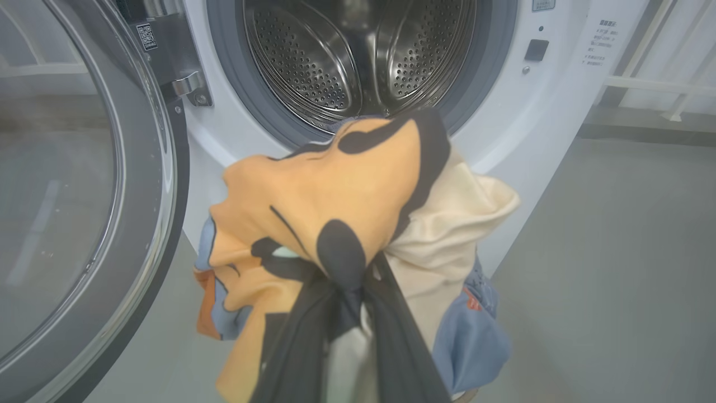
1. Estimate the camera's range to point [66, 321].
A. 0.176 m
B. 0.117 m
A
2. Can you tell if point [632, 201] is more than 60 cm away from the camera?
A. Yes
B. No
A
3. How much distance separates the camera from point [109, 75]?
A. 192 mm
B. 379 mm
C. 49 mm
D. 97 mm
A
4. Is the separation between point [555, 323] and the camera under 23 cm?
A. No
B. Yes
A
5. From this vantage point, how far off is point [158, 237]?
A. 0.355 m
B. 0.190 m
B
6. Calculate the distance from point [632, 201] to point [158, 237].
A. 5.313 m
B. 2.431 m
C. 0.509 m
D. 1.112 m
D
